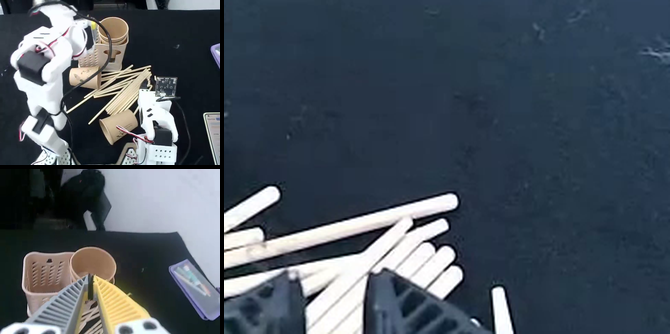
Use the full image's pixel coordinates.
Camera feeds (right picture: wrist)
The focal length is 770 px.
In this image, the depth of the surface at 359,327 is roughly 22 cm.
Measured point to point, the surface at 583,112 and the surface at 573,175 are 3 cm apart.
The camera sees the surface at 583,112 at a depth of 28 cm.
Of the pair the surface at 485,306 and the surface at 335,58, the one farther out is the surface at 335,58.
